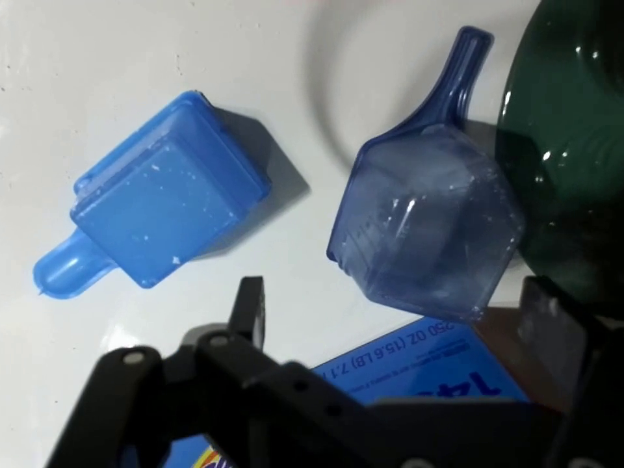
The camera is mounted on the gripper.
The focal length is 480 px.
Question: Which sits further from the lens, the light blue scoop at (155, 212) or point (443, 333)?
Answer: Of point (443, 333) and the light blue scoop at (155, 212), the more remote from the camera is point (443, 333).

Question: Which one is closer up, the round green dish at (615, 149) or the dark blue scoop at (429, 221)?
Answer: In the depth comparison of the round green dish at (615, 149) and the dark blue scoop at (429, 221), the closer one is the dark blue scoop.

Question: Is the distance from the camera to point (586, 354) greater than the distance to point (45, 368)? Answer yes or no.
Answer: No

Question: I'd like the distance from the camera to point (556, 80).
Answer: The distance from the camera to point (556, 80) is 9.0 inches.

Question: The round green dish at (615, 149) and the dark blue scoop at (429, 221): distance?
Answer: The real-world distance between the round green dish at (615, 149) and the dark blue scoop at (429, 221) is approximately 4.9 inches.

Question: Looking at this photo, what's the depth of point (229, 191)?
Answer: The distance between the lens and point (229, 191) is 7.8 inches.

